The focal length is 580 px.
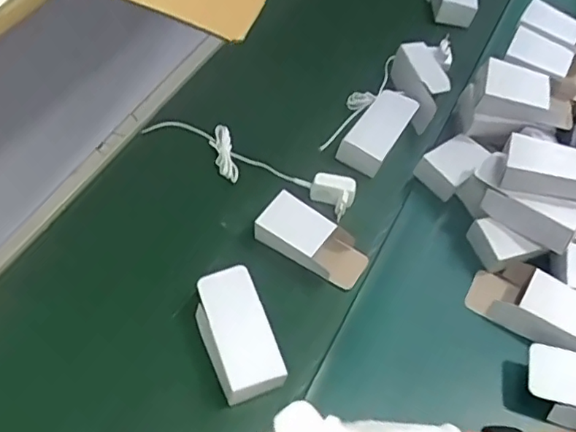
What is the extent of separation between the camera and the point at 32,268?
69.8 cm

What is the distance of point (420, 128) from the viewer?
90.3cm

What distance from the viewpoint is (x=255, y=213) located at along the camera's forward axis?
2.593 ft

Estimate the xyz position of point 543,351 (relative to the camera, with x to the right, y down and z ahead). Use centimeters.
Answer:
(29.5, 15.7, 67.7)

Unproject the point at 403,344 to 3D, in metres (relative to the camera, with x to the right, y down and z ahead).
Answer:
(0.165, 0.184, 0.832)

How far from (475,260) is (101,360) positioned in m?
0.491

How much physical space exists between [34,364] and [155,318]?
160 mm

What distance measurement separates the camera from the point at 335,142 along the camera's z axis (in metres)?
0.825

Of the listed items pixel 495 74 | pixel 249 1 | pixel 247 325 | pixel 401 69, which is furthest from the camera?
pixel 401 69

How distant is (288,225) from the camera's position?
2.448 ft

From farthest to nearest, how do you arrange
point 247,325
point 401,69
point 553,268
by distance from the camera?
1. point 401,69
2. point 553,268
3. point 247,325

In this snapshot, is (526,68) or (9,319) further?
(526,68)

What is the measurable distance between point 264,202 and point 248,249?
7.5cm

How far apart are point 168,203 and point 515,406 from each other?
19.56 inches

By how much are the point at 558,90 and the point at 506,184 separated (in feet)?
0.707

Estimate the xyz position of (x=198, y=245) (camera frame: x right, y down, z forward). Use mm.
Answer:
(-119, 39, 768)

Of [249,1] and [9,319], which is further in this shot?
[9,319]

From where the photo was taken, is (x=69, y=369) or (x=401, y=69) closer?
(x=69, y=369)

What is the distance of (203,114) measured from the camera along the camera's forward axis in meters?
1.620

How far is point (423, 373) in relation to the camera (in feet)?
2.753

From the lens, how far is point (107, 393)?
69.9 centimetres

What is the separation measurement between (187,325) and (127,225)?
0.503ft

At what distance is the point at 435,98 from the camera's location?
2.904 feet
